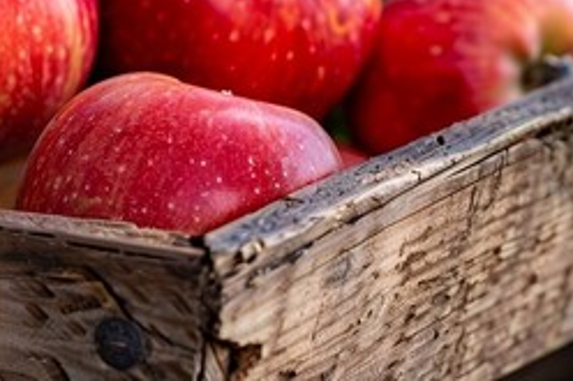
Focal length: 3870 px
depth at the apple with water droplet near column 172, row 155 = 951 mm
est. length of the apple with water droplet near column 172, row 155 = 77 mm
